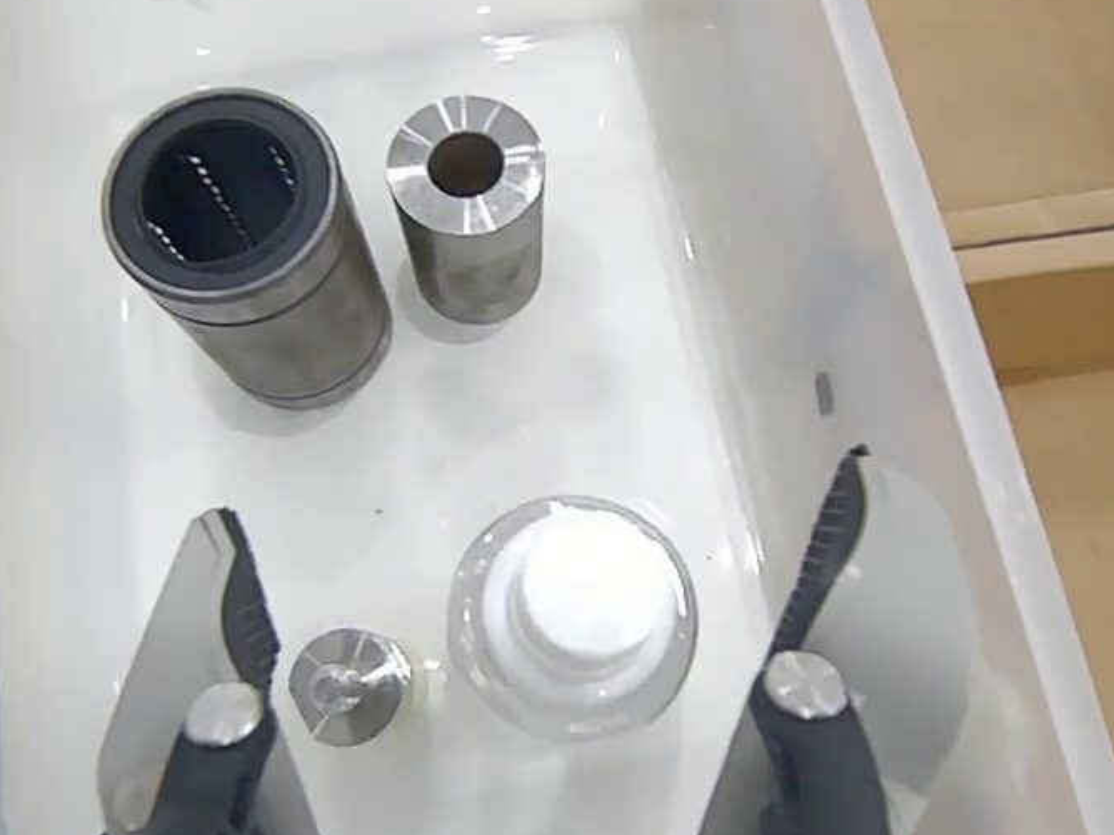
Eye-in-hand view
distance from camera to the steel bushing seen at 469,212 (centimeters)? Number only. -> 18.7
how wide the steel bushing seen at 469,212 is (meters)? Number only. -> 0.034
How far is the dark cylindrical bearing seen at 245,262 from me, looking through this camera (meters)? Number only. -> 0.164
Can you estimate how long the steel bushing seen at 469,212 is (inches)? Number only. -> 2.3
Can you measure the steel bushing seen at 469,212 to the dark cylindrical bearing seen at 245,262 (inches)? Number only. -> 2.1
